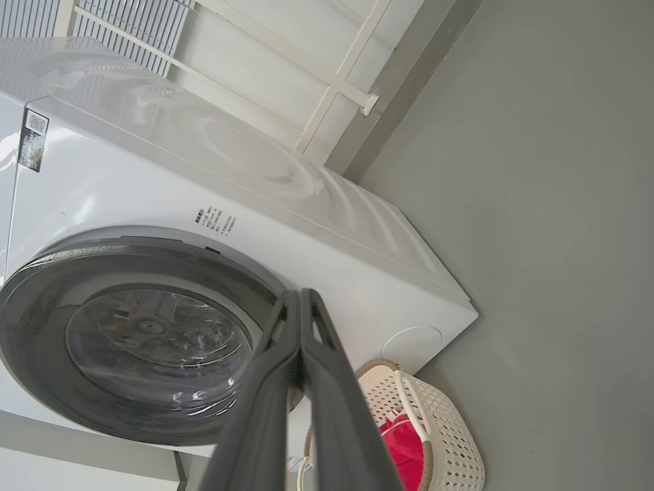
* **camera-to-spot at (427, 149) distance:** 105.6 centimetres
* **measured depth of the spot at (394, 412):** 65.8 centimetres
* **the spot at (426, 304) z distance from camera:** 58.0 centimetres
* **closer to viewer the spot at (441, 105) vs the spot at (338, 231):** the spot at (338, 231)
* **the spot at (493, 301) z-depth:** 63.5 centimetres
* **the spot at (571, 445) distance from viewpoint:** 43.6 centimetres
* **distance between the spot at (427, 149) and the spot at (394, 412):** 74.9 centimetres
